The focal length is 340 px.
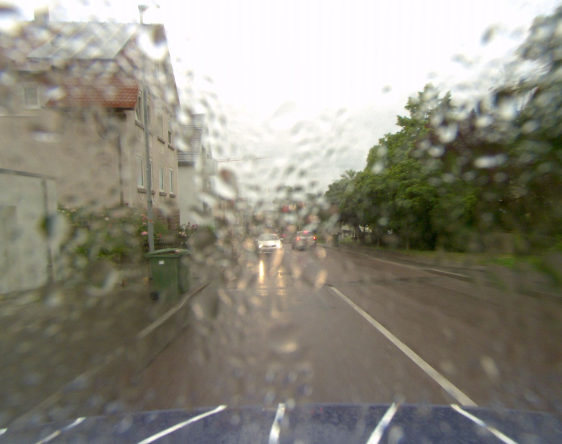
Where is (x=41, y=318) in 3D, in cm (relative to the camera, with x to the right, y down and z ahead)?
(-459, 186, 640)

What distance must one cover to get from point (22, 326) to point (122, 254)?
4607 millimetres

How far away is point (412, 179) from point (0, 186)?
17.6 m

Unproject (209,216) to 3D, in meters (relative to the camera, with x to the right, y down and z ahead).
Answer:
(-7.28, -0.46, 34.43)

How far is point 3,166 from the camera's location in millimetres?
13640

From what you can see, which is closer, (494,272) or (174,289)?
(174,289)

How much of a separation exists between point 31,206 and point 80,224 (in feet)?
13.9

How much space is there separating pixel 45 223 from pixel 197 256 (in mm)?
9298

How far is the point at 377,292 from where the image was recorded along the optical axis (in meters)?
8.99

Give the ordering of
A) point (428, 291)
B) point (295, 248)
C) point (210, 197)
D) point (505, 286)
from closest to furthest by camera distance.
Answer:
point (505, 286) → point (428, 291) → point (295, 248) → point (210, 197)

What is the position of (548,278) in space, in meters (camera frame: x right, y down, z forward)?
(7.16, 1.52, 8.86)

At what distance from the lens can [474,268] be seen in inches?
463

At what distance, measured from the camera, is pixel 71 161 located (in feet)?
45.3

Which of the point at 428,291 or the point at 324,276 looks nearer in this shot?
the point at 324,276

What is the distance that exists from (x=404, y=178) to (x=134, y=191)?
13576mm

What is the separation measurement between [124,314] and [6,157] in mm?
11354

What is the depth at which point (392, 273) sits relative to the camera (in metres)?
12.5

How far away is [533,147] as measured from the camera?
731 centimetres

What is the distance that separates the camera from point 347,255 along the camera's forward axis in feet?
69.3

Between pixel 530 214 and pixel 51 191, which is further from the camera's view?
pixel 530 214

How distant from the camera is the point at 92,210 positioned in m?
13.9

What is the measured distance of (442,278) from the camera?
10172 millimetres

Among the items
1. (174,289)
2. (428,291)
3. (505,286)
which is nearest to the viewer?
(174,289)
